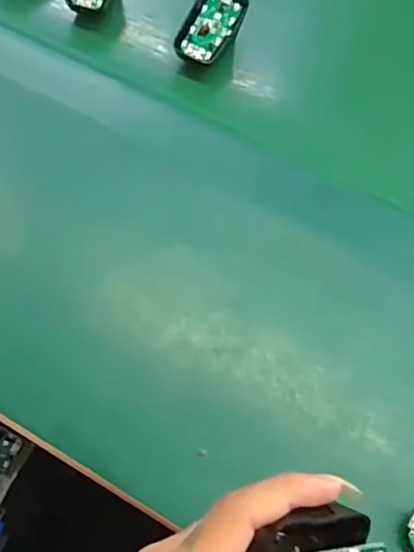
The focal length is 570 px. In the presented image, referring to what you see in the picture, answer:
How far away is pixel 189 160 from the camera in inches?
20.12

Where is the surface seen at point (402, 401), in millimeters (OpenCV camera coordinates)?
(134, 89, 404)

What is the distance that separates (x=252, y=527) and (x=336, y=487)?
0.04m

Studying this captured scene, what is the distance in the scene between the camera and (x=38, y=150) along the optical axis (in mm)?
476

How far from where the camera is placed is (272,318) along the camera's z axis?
1.429ft

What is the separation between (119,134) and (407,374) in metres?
0.30

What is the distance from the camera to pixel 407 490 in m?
0.38

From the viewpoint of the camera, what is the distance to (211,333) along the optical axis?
41.4 centimetres

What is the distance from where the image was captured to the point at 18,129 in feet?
1.55

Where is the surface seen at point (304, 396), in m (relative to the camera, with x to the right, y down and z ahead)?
(0.067, 0.086, 0.400)

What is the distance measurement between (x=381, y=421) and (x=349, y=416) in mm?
21

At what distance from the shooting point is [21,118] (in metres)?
0.48

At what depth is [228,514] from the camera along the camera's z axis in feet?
0.67

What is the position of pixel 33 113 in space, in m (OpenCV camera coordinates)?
(-0.147, -0.135, 0.483)

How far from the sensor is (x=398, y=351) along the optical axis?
1.375 feet
